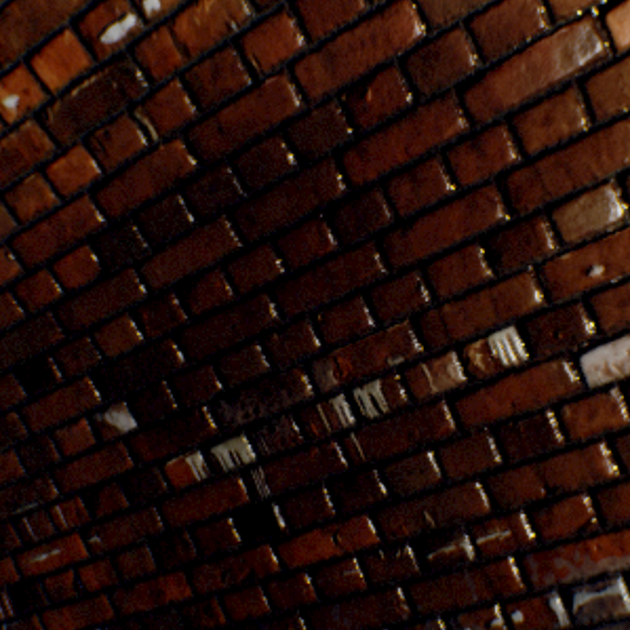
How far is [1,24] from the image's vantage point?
56.9 inches

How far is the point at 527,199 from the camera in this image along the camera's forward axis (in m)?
1.27

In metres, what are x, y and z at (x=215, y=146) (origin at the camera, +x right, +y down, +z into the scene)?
(-0.20, -0.35, 1.45)

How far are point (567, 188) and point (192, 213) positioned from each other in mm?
797

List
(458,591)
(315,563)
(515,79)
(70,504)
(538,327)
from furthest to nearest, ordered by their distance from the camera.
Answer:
(70,504), (315,563), (458,591), (538,327), (515,79)

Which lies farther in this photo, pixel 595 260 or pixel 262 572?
pixel 262 572

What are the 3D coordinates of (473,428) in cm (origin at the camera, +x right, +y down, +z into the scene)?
(34, 24, 139)

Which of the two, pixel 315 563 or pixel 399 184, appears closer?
pixel 399 184

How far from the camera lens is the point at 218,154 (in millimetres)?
1458

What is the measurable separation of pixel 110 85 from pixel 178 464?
2.94ft

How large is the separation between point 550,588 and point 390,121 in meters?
1.02

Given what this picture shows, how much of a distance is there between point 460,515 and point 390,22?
1.01 meters

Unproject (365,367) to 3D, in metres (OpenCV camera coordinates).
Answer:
(0.12, 0.12, 1.47)

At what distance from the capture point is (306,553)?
161cm

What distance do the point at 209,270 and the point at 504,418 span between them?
0.73 m

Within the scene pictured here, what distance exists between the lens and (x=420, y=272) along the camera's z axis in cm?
138

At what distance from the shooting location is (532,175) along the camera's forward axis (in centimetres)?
126

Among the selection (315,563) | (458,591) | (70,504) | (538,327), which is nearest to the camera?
(538,327)

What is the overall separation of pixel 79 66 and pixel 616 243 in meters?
1.14

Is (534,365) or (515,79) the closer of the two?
(515,79)

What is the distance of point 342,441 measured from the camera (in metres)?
1.53

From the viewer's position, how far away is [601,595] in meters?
1.33

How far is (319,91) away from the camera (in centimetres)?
134
